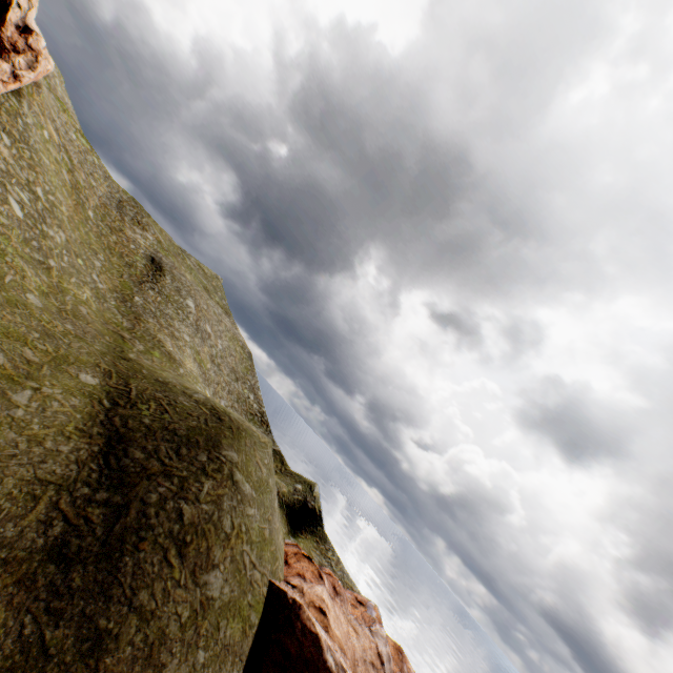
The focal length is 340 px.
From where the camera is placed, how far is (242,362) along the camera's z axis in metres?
59.6

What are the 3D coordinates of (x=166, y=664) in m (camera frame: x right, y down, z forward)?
(-7.35, 14.18, 14.56)

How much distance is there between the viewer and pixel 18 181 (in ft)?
86.0

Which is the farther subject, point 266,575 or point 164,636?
point 266,575

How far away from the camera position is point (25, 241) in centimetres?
2470

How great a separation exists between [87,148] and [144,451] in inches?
2029

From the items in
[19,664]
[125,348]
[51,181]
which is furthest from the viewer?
[51,181]

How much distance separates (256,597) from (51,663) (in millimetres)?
10675

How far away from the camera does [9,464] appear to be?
49.0ft

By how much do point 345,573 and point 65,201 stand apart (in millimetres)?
48559

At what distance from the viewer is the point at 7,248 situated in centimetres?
2255

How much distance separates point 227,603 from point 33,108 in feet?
149

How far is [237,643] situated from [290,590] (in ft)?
16.4

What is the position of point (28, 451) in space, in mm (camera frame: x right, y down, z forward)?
(-14389, 5387, 15742)

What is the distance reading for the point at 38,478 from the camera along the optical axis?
15.2 metres

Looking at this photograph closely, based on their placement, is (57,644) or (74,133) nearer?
(57,644)

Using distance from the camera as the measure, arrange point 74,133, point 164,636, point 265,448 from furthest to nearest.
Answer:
point 74,133, point 265,448, point 164,636

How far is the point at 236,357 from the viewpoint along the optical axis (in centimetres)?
5753

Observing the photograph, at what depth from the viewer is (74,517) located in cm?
1499

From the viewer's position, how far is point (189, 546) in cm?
1761

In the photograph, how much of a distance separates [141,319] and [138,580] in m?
25.6

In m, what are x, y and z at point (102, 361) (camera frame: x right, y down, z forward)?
(-16.46, 1.74, 23.67)
